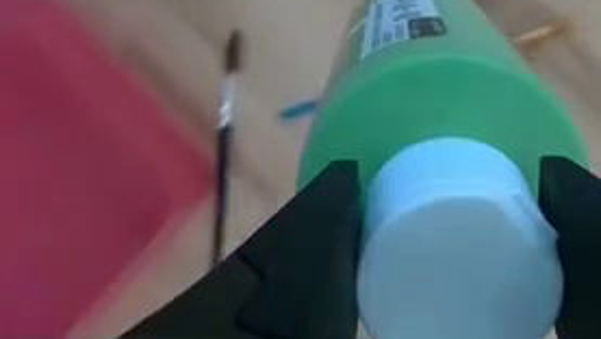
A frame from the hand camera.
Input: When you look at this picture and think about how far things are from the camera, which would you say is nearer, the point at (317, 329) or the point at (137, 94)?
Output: the point at (317, 329)
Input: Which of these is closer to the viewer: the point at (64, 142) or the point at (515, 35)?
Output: the point at (515, 35)
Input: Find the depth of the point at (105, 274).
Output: 46.5 cm
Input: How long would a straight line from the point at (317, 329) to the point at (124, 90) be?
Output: 39.1 cm
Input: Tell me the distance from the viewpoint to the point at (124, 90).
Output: 44.1 cm
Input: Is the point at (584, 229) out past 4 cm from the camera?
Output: yes
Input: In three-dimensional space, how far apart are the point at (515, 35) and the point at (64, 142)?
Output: 28.0 cm
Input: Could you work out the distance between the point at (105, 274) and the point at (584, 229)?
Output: 41.3 cm
